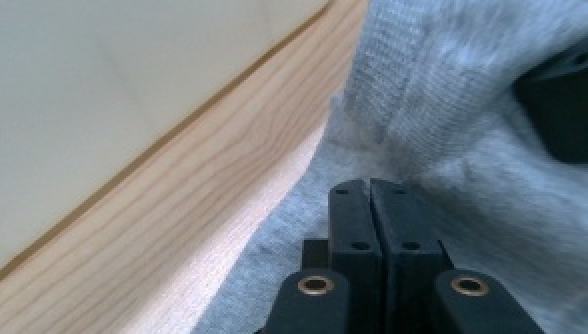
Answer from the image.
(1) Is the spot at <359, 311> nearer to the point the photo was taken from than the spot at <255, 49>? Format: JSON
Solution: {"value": true}
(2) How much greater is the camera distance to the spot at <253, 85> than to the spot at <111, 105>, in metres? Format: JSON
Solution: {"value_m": 0.040}
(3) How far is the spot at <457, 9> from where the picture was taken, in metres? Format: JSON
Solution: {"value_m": 0.088}
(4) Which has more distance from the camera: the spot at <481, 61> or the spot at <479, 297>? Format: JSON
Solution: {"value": "spot at <481, 61>"}
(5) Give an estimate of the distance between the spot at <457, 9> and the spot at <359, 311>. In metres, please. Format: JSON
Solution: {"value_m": 0.063}
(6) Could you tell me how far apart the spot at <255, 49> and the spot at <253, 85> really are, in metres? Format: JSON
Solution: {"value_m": 0.013}
